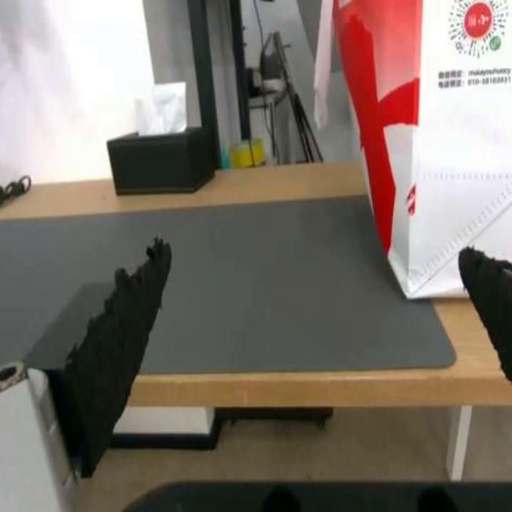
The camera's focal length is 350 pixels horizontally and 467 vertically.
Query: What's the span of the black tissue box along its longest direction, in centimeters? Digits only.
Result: 22.5
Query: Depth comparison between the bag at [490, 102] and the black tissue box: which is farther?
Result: black tissue box
